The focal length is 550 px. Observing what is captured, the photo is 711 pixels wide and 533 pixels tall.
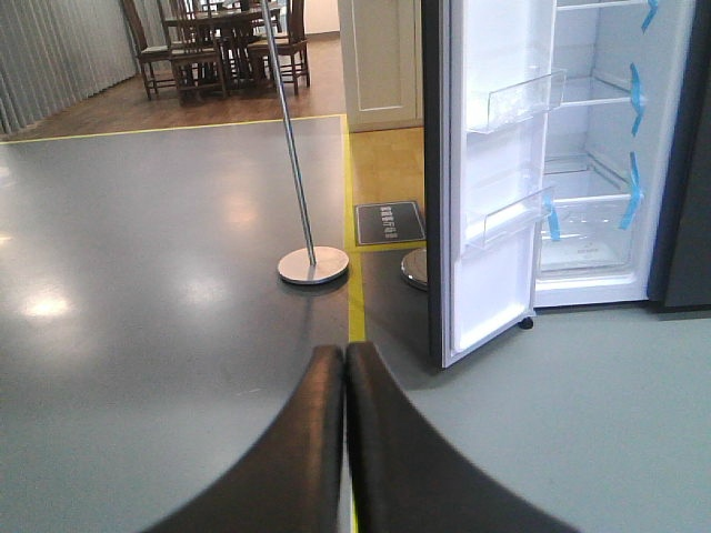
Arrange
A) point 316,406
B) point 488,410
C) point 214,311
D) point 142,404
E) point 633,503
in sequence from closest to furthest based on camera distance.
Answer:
point 316,406
point 633,503
point 488,410
point 142,404
point 214,311

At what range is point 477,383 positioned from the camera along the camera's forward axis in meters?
1.434

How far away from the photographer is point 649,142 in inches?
56.12

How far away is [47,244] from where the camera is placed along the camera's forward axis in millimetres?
2534

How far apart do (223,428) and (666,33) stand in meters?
1.427

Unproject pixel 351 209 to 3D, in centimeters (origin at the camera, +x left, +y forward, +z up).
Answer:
(-5.1, 267.1, 16.5)

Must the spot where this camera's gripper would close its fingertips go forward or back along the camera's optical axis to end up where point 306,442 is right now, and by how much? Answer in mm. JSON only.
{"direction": "back", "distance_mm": 41}

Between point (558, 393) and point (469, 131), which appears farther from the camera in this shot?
point (558, 393)

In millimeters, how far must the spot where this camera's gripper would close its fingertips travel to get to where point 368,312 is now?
1698

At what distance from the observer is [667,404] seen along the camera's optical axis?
1.335 m

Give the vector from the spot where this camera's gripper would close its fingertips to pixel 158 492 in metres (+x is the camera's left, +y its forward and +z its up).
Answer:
(0.304, 0.805, -0.386)

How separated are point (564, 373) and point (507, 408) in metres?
0.209

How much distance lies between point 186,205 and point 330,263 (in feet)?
3.632

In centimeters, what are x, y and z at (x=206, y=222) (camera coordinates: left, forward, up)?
(64.2, 261.8, 9.8)

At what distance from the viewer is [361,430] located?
0.082m

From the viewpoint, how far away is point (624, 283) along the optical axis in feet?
5.357

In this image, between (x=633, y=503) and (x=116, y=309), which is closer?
(x=633, y=503)

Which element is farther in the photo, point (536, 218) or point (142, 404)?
point (142, 404)

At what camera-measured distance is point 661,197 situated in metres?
1.464

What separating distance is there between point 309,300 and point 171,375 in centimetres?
52.5

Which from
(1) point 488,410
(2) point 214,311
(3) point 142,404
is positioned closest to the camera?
(1) point 488,410

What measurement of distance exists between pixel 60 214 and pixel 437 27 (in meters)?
2.442

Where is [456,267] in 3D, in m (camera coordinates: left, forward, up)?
(-0.269, 1.288, -0.056)

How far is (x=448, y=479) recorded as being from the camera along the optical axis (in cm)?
6.9

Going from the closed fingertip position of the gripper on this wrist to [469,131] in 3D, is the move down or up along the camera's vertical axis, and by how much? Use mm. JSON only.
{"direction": "up", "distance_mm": 266}

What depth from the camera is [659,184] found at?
1448 mm

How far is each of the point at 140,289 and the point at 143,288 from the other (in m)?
0.013
